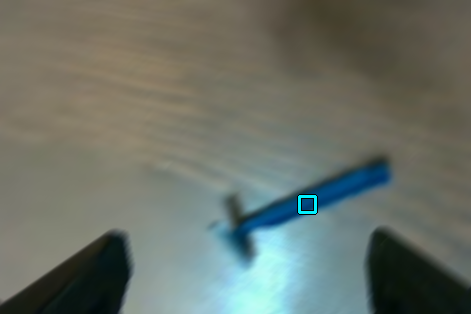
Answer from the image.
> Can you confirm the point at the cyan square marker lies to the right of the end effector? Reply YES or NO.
YES.
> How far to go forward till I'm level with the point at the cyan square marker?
About 0.114 m, forward only.
